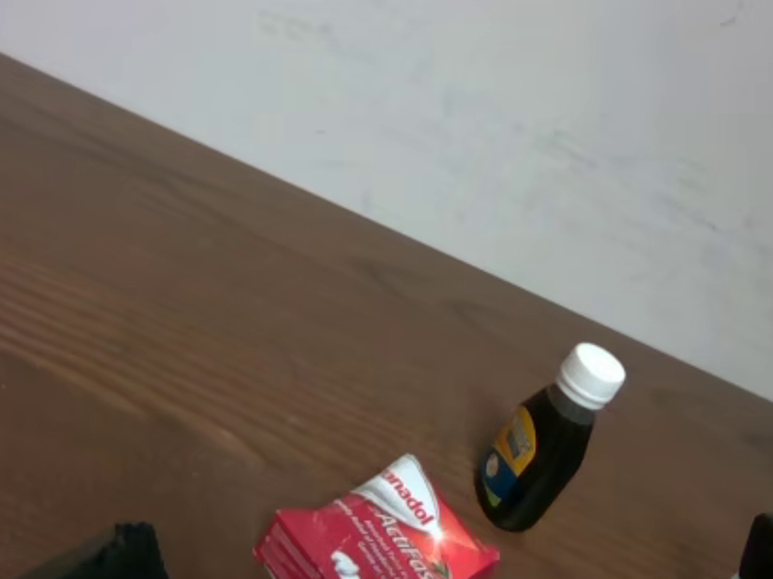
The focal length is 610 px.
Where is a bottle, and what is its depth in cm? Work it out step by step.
Location: (532, 461)
Endpoints: (517, 412), (582, 460)
Apparent span = √((582 − 517)² + (460 − 412)²) = 81 px
Real span ≈ 4.2 cm
Depth = focal length × real span ÷ apparent span = 610 × 4.2 ÷ 81 = 31.6 cm
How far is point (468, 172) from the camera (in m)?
0.58
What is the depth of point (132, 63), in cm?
55.7
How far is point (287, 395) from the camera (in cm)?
36.2
